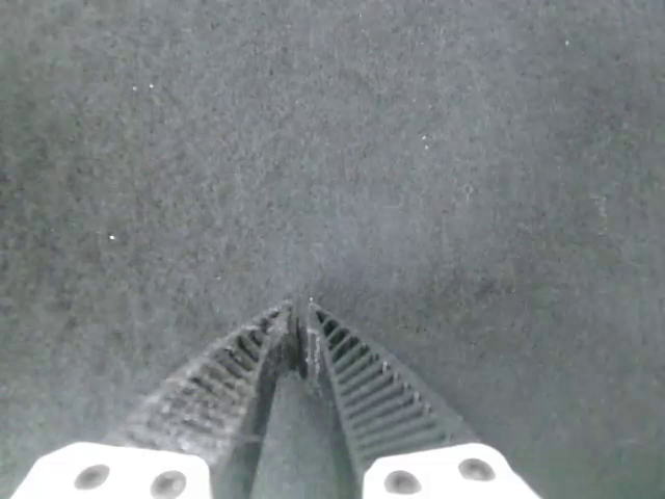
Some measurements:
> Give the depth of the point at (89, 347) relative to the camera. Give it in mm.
128 millimetres.
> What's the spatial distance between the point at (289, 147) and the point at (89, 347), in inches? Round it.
3 inches.
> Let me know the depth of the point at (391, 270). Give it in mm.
130 millimetres.
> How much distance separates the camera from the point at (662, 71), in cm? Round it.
15 centimetres.
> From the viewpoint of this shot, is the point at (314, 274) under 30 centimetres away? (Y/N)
Y.
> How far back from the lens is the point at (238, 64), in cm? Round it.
14 centimetres.
